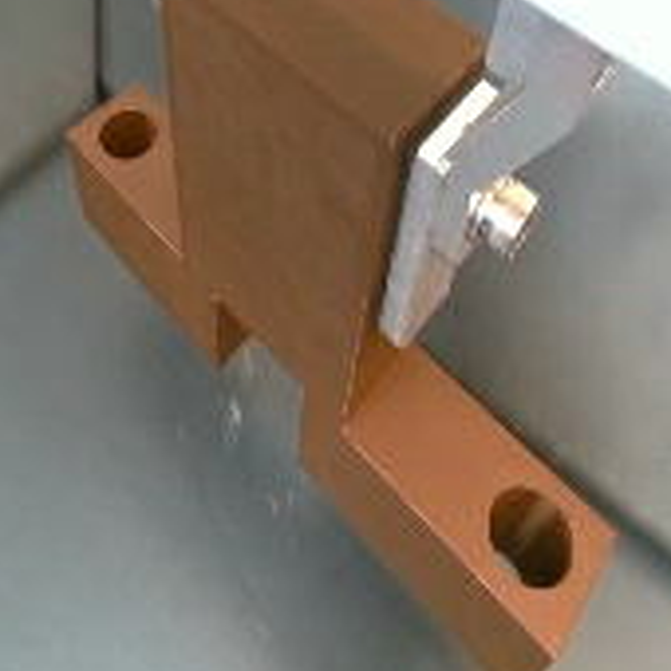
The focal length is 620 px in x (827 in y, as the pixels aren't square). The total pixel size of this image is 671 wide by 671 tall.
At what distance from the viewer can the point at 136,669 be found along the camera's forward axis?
0.594 feet

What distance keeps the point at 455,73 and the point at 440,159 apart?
0.052ft

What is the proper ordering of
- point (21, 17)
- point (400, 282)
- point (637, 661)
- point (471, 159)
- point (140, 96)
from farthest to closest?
point (21, 17) > point (140, 96) > point (637, 661) > point (400, 282) > point (471, 159)

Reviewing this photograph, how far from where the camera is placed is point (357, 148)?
0.114m

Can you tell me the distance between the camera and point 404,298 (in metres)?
0.132

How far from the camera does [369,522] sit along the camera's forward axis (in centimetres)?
17.7

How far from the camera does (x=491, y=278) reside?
0.226m

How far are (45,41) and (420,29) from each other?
219 millimetres

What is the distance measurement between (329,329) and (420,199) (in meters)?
0.039

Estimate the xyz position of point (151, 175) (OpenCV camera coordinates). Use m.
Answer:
(-0.063, -0.041, 0.205)

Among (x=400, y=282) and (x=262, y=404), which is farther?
(x=262, y=404)

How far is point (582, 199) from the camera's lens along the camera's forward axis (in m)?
0.215

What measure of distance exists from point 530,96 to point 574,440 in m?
0.138

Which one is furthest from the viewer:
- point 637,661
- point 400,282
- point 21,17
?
point 21,17

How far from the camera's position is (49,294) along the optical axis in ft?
0.790

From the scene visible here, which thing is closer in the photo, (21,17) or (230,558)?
(230,558)

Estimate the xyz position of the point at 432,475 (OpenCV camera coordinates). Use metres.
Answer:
(0.024, 0.027, 0.164)

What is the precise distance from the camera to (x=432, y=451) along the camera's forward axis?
0.168m

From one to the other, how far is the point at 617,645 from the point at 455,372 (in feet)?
0.264

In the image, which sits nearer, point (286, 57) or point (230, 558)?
point (286, 57)

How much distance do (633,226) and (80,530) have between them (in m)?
0.195

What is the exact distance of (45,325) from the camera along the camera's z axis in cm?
23.4

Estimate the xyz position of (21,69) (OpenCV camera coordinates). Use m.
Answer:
(-0.142, -0.091, 0.264)
